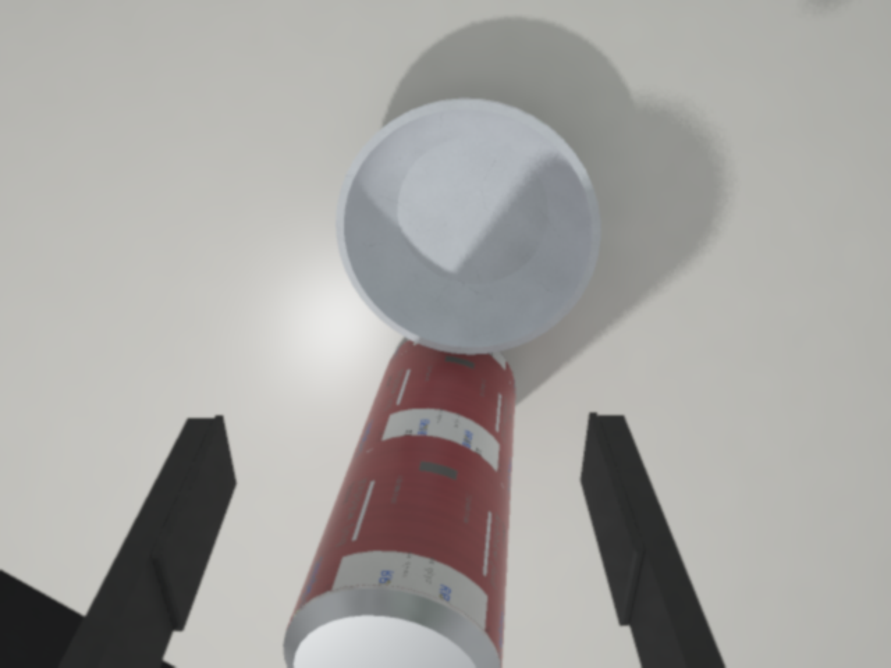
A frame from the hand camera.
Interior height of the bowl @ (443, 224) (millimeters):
25 millimetres
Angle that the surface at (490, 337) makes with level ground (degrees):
82 degrees
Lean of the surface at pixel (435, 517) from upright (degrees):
0 degrees
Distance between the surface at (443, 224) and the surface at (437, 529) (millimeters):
114 millimetres
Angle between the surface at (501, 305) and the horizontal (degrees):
51 degrees
